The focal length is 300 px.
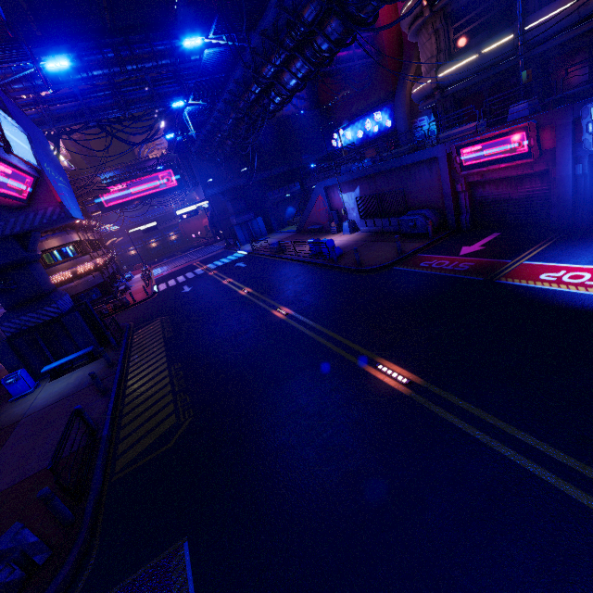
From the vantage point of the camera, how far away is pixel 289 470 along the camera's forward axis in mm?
6395

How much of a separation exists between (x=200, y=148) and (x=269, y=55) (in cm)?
2102

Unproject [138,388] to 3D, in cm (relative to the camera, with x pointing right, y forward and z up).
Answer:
(-646, 1212, -377)

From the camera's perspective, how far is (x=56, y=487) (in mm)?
7973

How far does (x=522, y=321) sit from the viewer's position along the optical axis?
833cm

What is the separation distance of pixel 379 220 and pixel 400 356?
15.5 m

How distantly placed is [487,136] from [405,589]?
1622 centimetres

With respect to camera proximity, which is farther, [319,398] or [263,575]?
[319,398]

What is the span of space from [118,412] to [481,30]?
27.3 metres

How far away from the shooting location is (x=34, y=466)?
917cm

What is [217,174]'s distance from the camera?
120 feet

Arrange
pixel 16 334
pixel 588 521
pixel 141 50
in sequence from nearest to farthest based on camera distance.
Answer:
pixel 588 521 → pixel 16 334 → pixel 141 50

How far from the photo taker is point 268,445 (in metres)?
7.21

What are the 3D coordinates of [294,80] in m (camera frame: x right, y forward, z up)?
(-0.13, 17.05, 12.44)

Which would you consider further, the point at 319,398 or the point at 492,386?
the point at 319,398

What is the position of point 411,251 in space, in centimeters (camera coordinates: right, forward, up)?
(624, 1605, 243)

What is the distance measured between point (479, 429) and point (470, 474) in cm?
103

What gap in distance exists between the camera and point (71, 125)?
21.8 metres

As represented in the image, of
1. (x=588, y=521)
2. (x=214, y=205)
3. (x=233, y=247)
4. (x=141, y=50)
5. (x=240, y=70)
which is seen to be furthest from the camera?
(x=214, y=205)

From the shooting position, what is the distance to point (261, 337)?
41.9 ft

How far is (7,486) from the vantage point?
28.5 ft

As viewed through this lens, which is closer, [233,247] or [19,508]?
[19,508]

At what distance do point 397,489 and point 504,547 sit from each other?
1.61 meters
